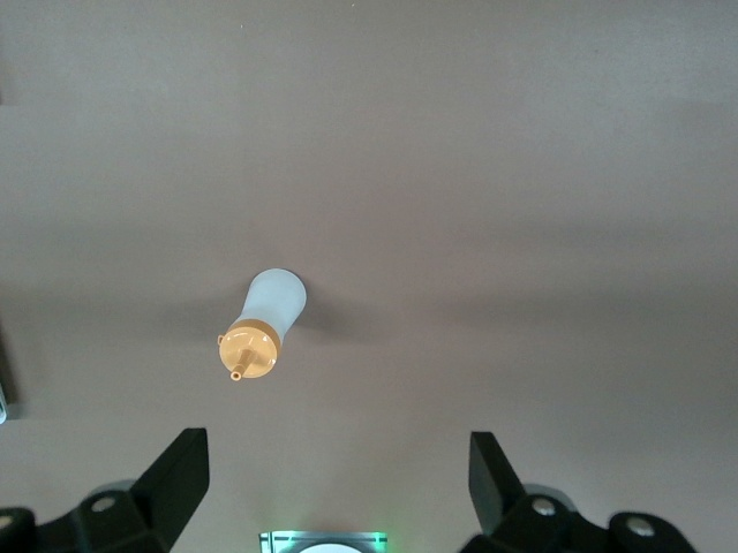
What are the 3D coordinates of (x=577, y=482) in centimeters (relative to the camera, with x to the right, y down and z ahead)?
(30.1, 30.0, 65.0)

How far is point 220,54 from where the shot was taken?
472mm

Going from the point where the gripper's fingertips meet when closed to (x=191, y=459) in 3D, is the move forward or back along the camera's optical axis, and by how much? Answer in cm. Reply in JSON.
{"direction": "back", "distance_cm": 2.7}

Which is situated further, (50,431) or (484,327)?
(50,431)

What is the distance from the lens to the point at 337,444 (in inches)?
24.79

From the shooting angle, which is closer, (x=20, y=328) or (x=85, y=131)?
(x=85, y=131)

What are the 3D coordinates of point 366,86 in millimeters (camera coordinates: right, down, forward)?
(-6, -208, 482)

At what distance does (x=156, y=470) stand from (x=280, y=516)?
2.086 ft

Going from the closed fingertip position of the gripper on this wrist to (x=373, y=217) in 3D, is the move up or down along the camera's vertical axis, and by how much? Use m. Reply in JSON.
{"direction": "up", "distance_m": 0.132}

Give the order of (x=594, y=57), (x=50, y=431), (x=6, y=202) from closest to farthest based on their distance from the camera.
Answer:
(x=594, y=57)
(x=6, y=202)
(x=50, y=431)

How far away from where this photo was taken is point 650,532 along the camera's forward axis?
0.09 metres

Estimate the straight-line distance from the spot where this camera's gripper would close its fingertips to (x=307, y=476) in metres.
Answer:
0.54

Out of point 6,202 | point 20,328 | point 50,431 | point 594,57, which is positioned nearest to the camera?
point 594,57

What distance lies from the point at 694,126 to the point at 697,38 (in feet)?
0.29

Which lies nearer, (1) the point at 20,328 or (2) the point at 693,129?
(2) the point at 693,129

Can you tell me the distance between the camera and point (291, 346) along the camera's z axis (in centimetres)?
58.1

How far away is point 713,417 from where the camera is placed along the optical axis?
615 millimetres

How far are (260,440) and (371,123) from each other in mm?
451

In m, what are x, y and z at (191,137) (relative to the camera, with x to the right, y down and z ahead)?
(-0.202, -0.158, 0.499)

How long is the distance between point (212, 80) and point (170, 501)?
0.47m

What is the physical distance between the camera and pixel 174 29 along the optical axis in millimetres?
465

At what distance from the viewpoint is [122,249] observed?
54.0 centimetres

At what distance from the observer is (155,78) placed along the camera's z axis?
0.48 meters

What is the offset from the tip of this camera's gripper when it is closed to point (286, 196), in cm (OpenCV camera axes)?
(-8.9, -15.5, 35.5)

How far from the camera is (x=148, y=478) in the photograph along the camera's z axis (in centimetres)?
11.7

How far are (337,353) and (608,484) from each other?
17.70 inches

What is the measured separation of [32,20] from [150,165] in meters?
0.18
